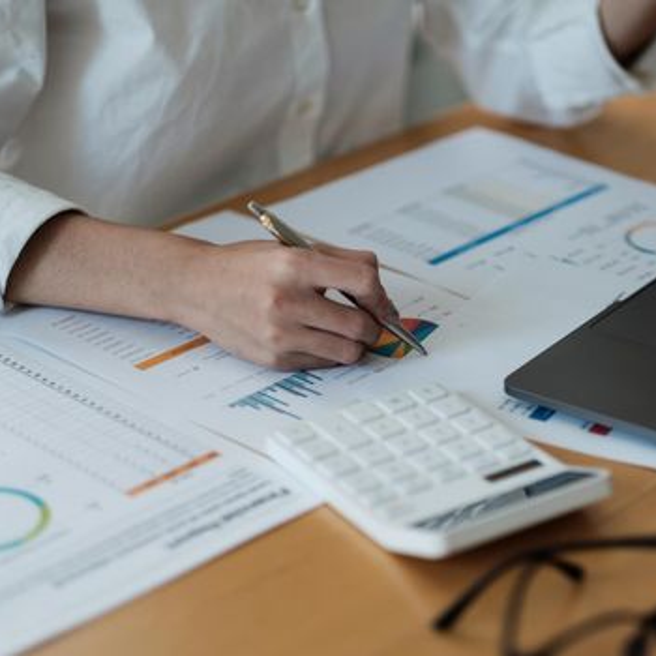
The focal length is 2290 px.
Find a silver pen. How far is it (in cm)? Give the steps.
Location: (300, 242)
Edge pixels: (248, 203), (426, 355)
Span in the image = sqrt((426 - 248)^2 + (355 - 203)^2) = 234 px
Real span: about 13.2 cm
Distance from the camera = focal length * real span / span in the image = 2290 * 13.2 / 234 = 129.2 cm
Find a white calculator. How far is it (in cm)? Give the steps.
Location: (432, 471)
Edge pixels: (267, 445), (608, 493)
Span in the image = sqrt((608 - 267)^2 + (493 - 445)^2) = 344 px
Real span: about 17.2 cm
Distance from the camera = focal length * real span / span in the image = 2290 * 17.2 / 344 = 114.5 cm
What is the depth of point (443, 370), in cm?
126.5
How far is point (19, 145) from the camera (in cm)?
147.3
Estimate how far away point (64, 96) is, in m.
1.46
